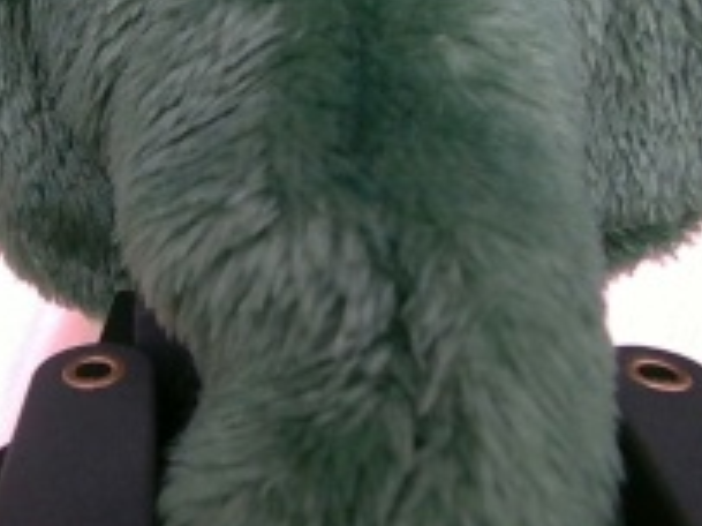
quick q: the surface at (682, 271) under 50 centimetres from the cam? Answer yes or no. yes
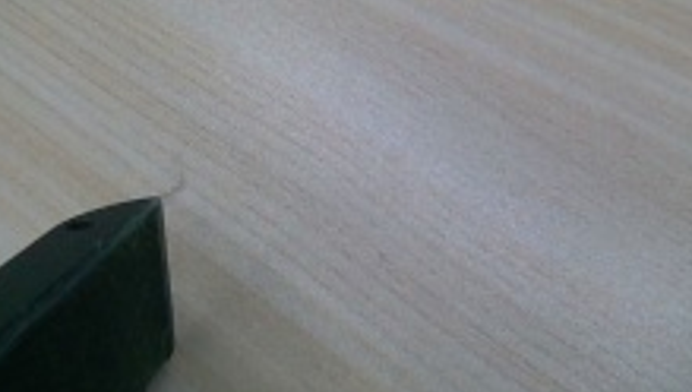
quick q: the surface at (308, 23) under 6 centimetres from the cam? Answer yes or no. no
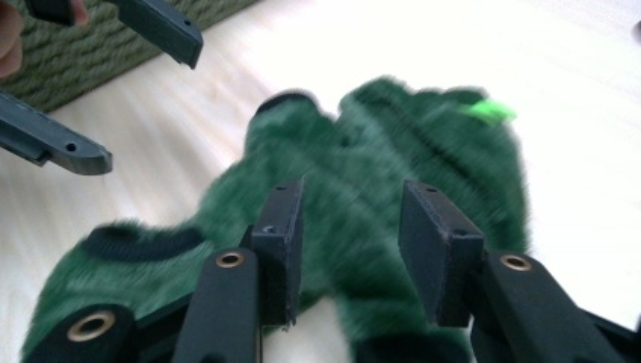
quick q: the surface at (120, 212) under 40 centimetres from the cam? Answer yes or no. yes
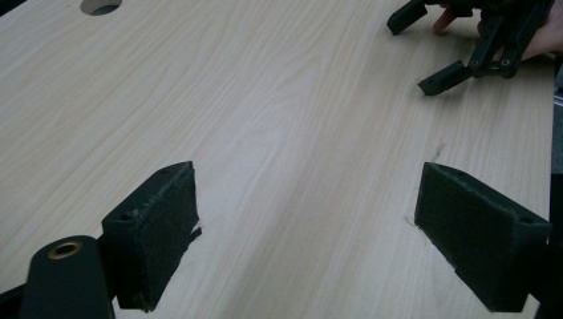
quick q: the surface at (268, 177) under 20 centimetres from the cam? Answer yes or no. no
